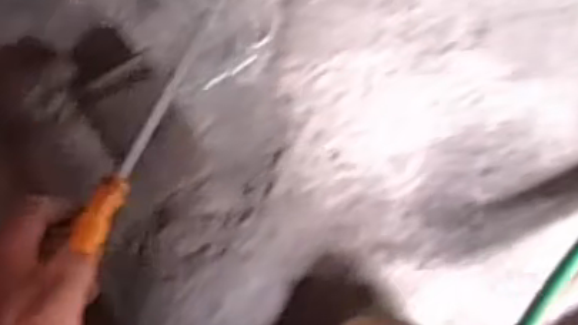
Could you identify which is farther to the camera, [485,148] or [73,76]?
[485,148]

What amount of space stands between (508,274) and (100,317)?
11.43 inches

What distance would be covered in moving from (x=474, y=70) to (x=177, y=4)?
0.714 ft

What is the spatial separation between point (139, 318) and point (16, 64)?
195 millimetres

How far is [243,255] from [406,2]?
0.214m

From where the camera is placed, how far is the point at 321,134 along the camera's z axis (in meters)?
0.652

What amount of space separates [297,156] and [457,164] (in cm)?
11.5

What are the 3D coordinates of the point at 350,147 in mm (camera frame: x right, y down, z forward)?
(42, -11, 655)

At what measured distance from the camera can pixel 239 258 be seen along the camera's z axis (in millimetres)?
643

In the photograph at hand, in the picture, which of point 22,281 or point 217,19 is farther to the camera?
point 217,19

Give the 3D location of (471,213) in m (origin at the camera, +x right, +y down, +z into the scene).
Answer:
(0.126, 0.035, 0.664)

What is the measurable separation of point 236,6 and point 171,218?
0.510ft

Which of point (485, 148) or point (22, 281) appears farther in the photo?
point (485, 148)

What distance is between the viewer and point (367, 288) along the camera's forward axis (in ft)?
2.136

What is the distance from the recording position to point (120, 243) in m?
0.621

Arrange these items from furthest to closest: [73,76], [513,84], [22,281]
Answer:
[513,84]
[73,76]
[22,281]

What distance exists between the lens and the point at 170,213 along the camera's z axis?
63.2 centimetres

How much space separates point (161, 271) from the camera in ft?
2.074

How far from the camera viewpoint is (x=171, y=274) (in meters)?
0.635

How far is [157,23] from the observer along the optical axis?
24.37 inches

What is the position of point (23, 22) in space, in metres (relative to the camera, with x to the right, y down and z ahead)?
(-0.183, -0.097, 0.611)

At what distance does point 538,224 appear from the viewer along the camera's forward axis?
687 mm

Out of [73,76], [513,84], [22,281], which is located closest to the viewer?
[22,281]
